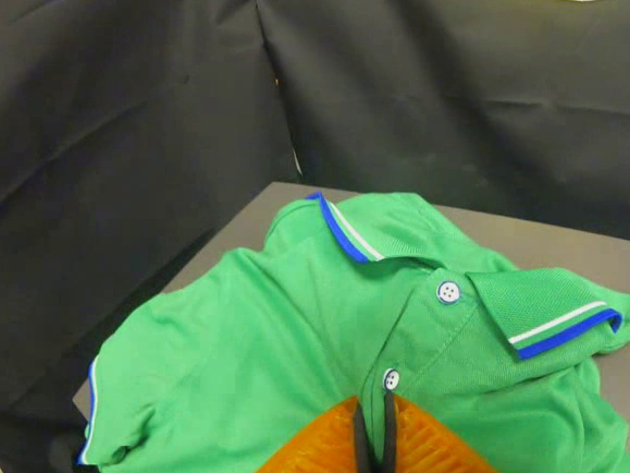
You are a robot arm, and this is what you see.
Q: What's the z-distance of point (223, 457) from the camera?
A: Approximately 5.8 in.
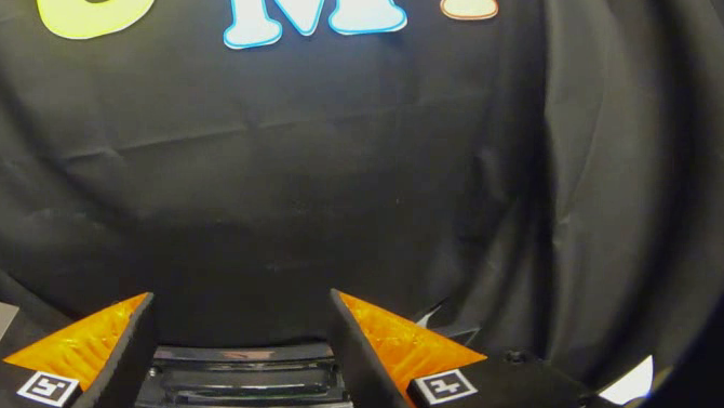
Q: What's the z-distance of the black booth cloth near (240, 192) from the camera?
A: Approximately 29.2 in.
